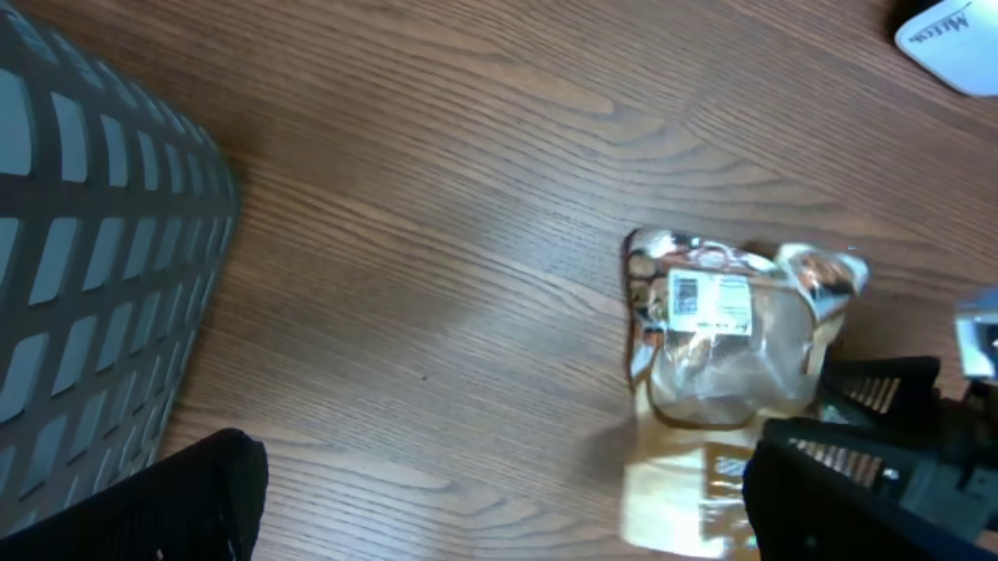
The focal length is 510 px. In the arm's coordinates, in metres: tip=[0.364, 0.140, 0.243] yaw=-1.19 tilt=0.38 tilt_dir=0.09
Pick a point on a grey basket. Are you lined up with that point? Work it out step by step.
Grey basket: at (119, 195)
Spot straight below the gripper: (459, 296)
Offset right in the image ≈ -0.115 m
Offset up in the image ≈ 0.054 m
Image right, in the arm's axes = (cos(yaw), sin(yaw)) = (cos(-1.19), sin(-1.19)) = (0.372, -0.928)
Image up, in the arm's axes = (-sin(yaw), cos(yaw)) = (0.928, 0.372)
Move = offset right * image right + offset up * image up = -0.115 * (0.372, -0.928) + 0.054 * (0.928, 0.372) = (0.007, 0.127) m
New position = tip + move = (0.364, 0.140) + (0.007, 0.127) = (0.371, 0.267) m
Length of the move = sqrt(0.007^2 + 0.127^2) = 0.127 m
Lined up (within 0.02 m)? 0.127 >= 0.02, so no
